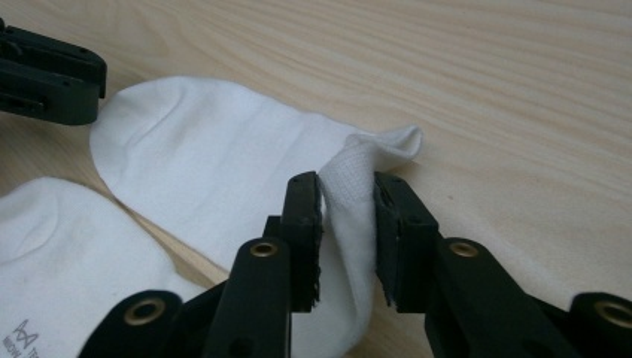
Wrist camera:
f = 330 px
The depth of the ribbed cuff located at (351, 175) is 0.091 metres.
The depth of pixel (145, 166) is 0.164 metres.
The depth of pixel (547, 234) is 0.115 metres.
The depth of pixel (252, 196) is 0.145 metres.
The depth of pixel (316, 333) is 0.092 metres.
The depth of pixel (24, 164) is 0.181 metres.
